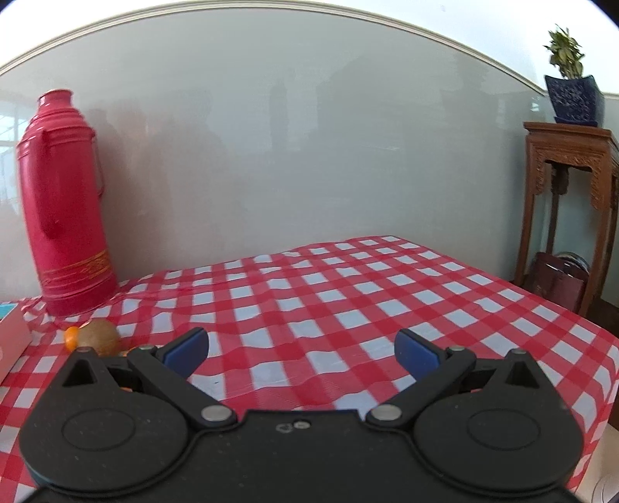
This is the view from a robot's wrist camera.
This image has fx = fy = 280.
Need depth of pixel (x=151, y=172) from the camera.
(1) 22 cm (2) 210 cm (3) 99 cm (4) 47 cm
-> 4
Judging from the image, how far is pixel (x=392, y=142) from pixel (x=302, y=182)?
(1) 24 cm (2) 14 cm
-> 1
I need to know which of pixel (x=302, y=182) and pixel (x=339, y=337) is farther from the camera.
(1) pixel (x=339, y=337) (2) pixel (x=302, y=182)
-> 2
